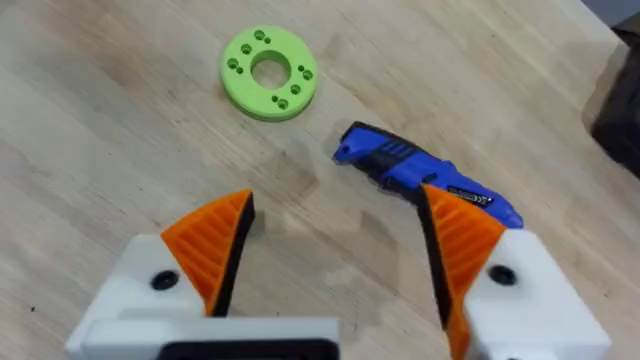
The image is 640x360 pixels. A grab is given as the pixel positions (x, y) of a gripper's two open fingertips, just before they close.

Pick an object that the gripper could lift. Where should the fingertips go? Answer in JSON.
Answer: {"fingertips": [[211, 60], [266, 76]]}

